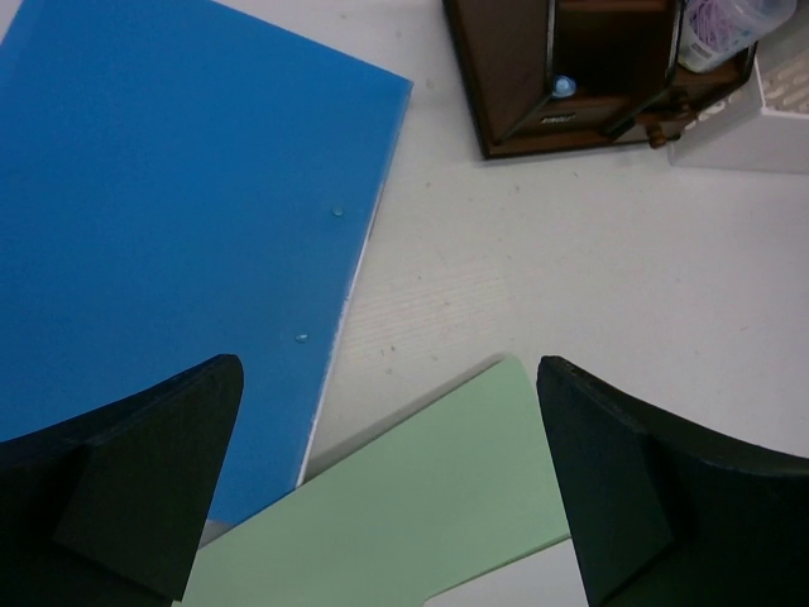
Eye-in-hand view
- Estimate the left/right move needed to align the gripper with the blue folder seen at (x=195, y=152).
- 13.0 centimeters left.
- Estimate the left/right move needed to align the gripper with the green sheet seen at (x=450, y=496).
- 3.5 centimeters right.
- How far should the end effector advance along its axis to be level with the blue folder seen at (x=195, y=152)?
- 19.4 centimeters.
- What is the projected distance from the fingertips to the green sheet seen at (x=450, y=496) along the approach direction?
- 3.1 centimeters.
